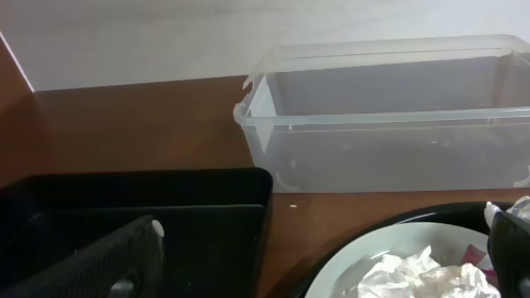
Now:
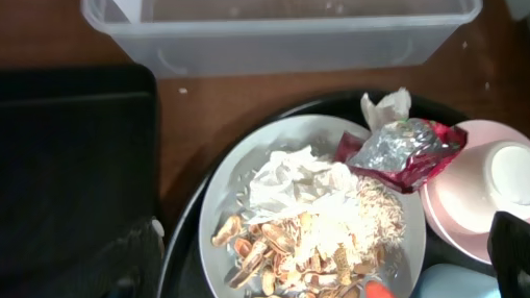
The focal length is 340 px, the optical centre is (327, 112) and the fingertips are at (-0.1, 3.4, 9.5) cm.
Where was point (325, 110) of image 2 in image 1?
[442, 220]
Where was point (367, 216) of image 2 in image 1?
out of view
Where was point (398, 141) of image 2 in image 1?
out of view
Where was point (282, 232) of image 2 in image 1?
out of view
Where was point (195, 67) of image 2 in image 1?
[307, 185]
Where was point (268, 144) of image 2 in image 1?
[377, 256]
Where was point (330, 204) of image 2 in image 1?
out of view
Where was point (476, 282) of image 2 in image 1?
out of view
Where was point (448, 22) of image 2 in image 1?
out of view
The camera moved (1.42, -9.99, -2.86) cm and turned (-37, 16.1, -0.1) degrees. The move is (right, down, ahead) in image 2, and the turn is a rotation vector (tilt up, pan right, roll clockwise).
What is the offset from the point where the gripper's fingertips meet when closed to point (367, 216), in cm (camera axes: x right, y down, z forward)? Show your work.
Match in image 1: out of view, so can't triangulate
Estimated depth ≈ 29.1 cm
Right of the camera = (x - centre x) * depth / focal length = (367 - 327) * 29.1 / 340 = 3.4 cm
Down from the camera = (y - centre y) * depth / focal length = (216 - 112) * 29.1 / 340 = 8.9 cm
Offset = (right, down, depth) - fingertips = (3.4, 8.9, 29.1) - (-0.1, 3.4, 9.5) = (3.5, 5.5, 19.6) cm
Would closing now pinch that exact spot? no
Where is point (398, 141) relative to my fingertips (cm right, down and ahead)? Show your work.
Match in image 1: out of view, so can't triangulate
Estimated depth ≈ 24.9 cm
Right of the camera = (x - centre x) * depth / focal length = (398 - 327) * 24.9 / 340 = 5.2 cm
Down from the camera = (y - centre y) * depth / focal length = (141 - 112) * 24.9 / 340 = 2.1 cm
Offset = (right, down, depth) - fingertips = (5.2, 2.1, 24.9) - (-0.1, 3.4, 9.5) = (5.3, -1.3, 15.4) cm
Would closing now pinch that exact spot? no
